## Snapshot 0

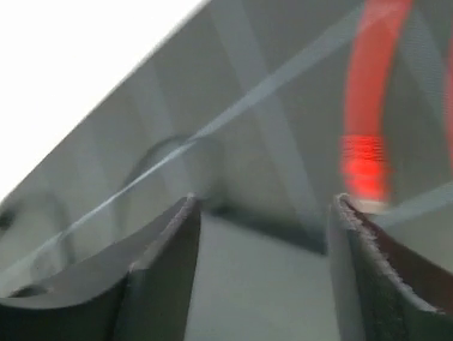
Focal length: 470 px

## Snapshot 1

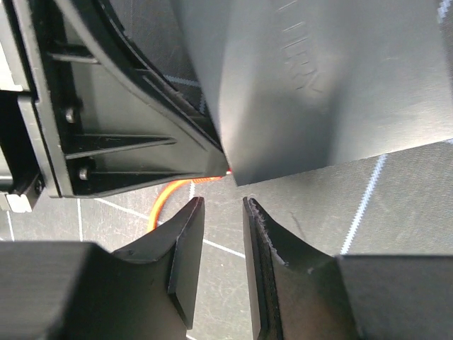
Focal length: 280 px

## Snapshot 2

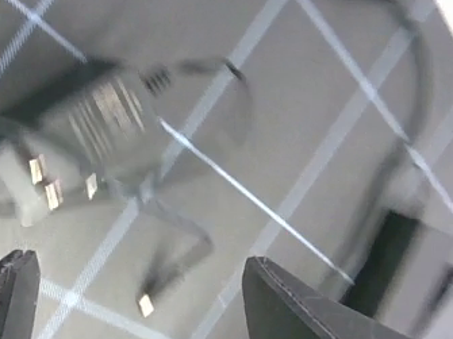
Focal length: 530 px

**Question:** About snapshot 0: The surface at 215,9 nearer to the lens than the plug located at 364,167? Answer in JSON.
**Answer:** {"estimate": false}

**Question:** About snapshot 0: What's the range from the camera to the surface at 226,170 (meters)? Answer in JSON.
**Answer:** {"estimate_m": 0.330}

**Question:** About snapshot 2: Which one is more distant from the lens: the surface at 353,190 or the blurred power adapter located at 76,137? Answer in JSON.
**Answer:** {"estimate": "surface at 353,190"}

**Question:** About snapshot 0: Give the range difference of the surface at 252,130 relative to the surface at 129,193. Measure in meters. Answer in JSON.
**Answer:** {"estimate_m": -0.099}

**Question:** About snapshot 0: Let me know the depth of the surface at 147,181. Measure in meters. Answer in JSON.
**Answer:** {"estimate_m": 0.390}

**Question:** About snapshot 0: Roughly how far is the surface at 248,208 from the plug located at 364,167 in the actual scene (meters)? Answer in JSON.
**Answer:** {"estimate_m": 0.092}

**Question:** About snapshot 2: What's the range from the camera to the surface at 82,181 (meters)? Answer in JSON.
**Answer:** {"estimate_m": 0.227}

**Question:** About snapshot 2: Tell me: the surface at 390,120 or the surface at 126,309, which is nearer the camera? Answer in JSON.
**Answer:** {"estimate": "surface at 126,309"}

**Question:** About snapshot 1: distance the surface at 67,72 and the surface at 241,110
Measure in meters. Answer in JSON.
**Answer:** {"estimate_m": 0.074}

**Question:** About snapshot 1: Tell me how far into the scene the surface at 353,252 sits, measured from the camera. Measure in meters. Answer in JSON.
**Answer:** {"estimate_m": 0.163}

